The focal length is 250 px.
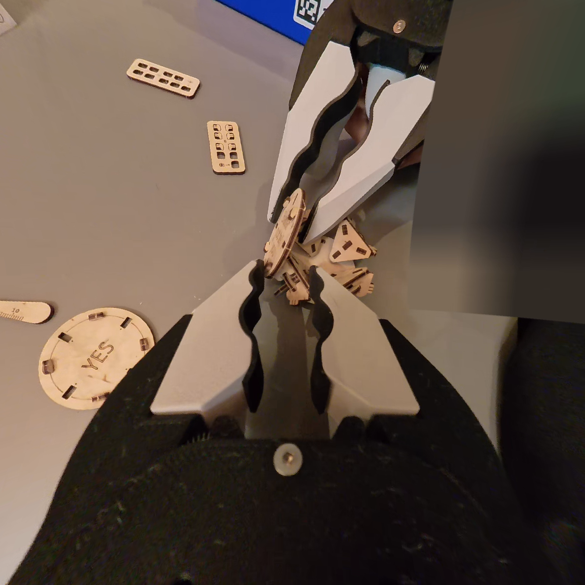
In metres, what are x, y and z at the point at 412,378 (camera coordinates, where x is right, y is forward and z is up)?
(0.035, 0.071, -0.025)

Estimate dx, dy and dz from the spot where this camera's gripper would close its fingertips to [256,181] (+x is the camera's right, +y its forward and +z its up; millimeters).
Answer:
(-29, 44, 75)

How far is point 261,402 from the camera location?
0.143 m

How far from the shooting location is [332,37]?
135 mm

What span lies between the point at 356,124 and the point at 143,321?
198 millimetres

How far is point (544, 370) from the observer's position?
0.158 m

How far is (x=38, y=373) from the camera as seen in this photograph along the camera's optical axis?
126 mm

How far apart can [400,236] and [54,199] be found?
0.819ft

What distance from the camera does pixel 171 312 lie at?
0.149m

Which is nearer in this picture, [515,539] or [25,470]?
[515,539]

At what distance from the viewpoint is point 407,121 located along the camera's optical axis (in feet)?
0.408

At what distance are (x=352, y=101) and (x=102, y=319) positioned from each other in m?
0.189

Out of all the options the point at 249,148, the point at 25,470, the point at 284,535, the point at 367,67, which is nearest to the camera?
the point at 284,535

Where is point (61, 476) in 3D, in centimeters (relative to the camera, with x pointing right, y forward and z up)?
(-10.7, 11.4, -8.5)

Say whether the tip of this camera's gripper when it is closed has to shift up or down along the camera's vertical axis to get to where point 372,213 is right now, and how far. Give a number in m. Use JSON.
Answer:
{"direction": "up", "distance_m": 0.054}

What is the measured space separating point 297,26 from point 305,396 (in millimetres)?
360

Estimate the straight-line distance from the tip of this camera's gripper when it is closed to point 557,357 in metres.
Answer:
0.178

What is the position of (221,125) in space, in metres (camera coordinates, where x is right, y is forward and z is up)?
(-0.059, 0.204, 0.139)

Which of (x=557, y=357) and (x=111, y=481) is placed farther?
(x=557, y=357)

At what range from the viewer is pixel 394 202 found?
0.221 meters

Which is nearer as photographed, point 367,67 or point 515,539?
point 515,539

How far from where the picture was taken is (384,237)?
0.671ft

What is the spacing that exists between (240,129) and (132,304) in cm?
16.9

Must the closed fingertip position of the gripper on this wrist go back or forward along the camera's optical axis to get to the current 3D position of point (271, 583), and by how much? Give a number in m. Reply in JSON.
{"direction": "back", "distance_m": 0.116}

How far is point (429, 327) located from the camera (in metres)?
0.184

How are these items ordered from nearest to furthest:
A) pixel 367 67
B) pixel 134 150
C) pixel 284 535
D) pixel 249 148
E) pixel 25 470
pixel 284 535 → pixel 25 470 → pixel 367 67 → pixel 134 150 → pixel 249 148

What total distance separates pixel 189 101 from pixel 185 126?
0.031 metres
